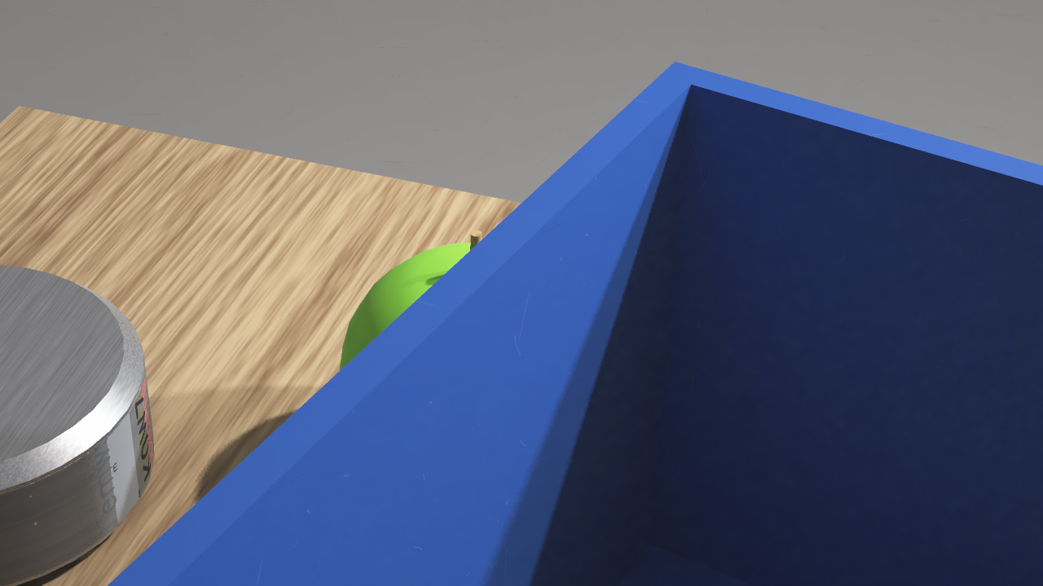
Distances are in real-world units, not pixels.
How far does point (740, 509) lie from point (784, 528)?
0.01 metres

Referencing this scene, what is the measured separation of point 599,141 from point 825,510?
10.3 centimetres

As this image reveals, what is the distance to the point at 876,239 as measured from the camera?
341 millimetres

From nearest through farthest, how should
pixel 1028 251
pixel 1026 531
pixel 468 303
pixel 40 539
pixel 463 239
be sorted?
pixel 468 303, pixel 1028 251, pixel 1026 531, pixel 40 539, pixel 463 239

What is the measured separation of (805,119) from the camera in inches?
13.22

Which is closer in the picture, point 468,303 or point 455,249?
point 468,303

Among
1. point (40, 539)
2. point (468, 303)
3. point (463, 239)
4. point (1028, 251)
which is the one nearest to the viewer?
point (468, 303)

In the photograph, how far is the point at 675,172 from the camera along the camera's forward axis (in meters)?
0.35

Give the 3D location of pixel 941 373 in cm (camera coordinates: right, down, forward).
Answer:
(8.0, 1.5, 34.9)

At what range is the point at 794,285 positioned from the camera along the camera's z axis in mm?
356

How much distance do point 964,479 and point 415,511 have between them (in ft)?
0.40

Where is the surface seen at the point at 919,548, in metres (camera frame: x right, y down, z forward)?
(0.081, 0.052, 0.373)

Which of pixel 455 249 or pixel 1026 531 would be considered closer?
pixel 1026 531

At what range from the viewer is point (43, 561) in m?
0.40

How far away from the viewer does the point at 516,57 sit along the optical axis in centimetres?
210.0

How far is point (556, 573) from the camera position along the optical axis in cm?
36.3

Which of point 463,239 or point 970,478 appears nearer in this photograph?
point 970,478

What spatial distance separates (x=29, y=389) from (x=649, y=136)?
15.4cm

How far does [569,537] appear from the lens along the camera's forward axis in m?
0.36

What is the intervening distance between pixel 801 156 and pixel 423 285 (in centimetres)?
9.9

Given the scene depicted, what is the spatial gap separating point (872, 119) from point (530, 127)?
1.64 meters

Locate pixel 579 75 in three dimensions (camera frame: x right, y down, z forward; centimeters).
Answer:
(6.6, -24.5, 207.0)

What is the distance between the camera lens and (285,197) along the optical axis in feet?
1.74
